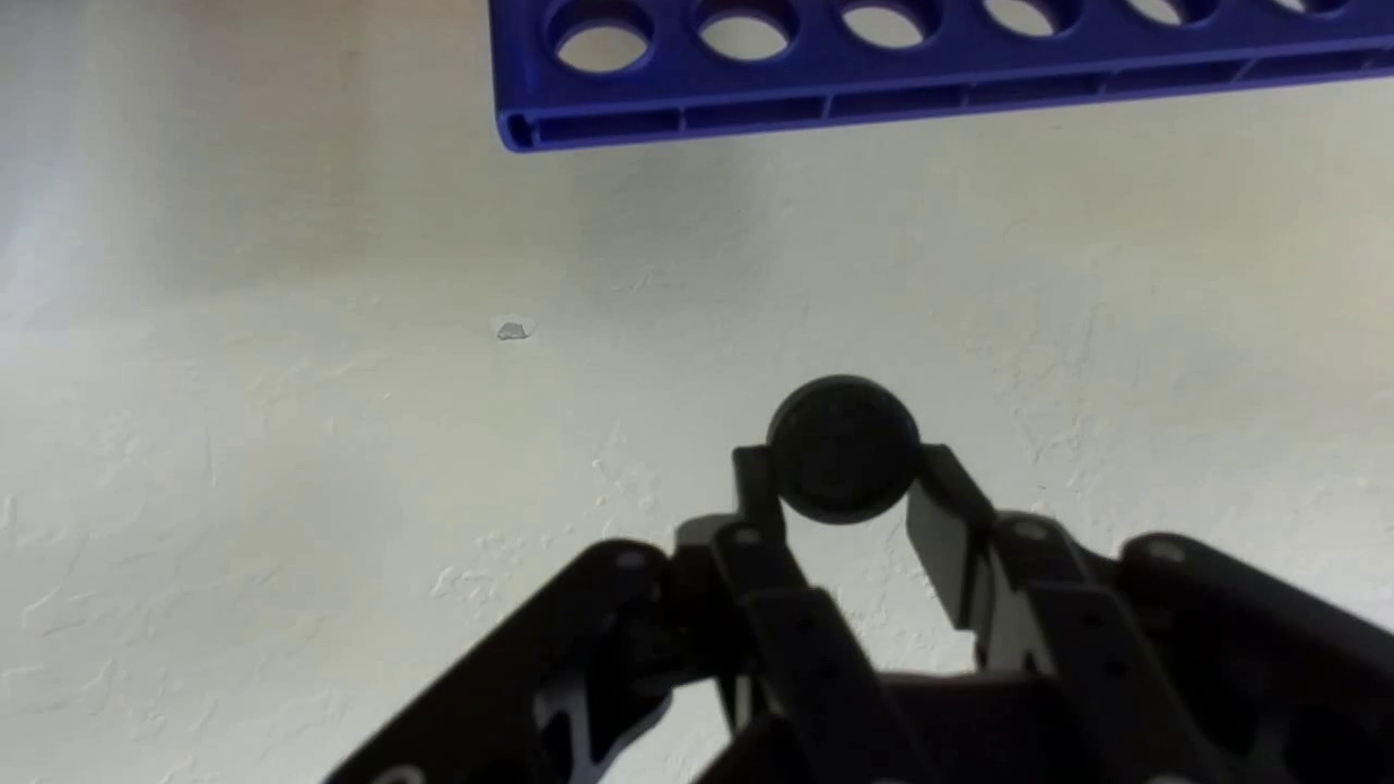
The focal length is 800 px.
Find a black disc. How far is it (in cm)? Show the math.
Position in the image: (844, 437)
Endpoints: (829, 377), (861, 520)
Span in pixels = √((861 - 829)² + (520 - 377)²) = 147 px
Real span ≈ 3.0 cm
Depth = focal length × real span / span in pixels = 800 × 3.0 / 147 = 16.3 cm
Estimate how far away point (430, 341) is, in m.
0.355
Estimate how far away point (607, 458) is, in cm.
35.0
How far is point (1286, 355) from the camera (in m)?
0.402
